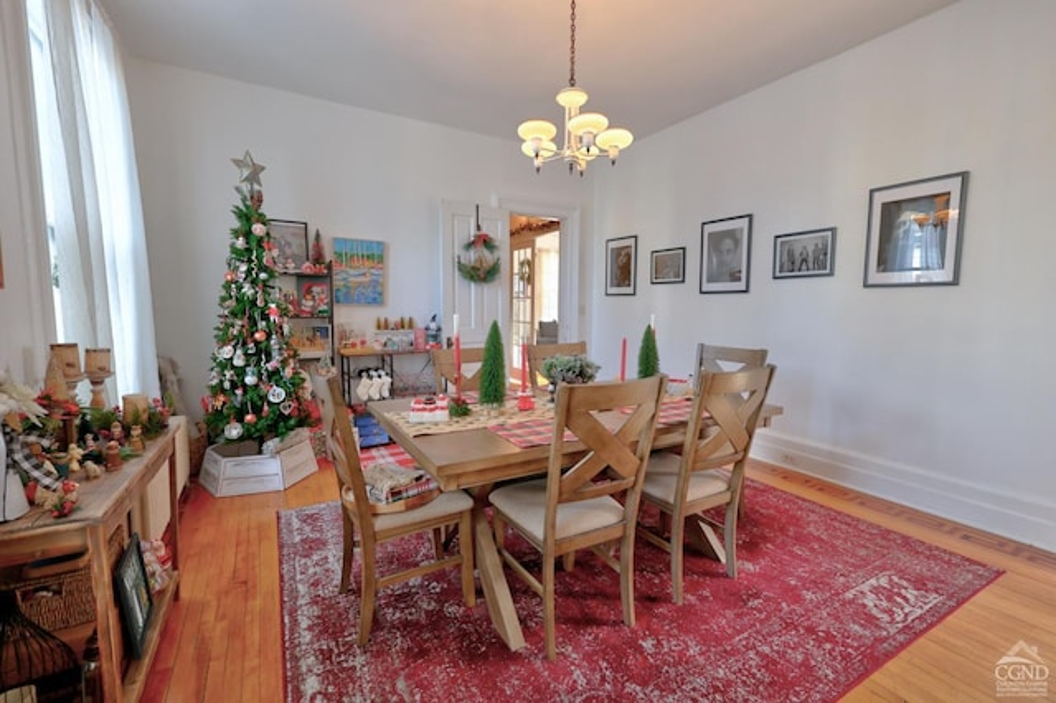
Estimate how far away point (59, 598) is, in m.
1.399
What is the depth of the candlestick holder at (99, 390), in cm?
179.4
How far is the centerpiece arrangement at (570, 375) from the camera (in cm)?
224.4
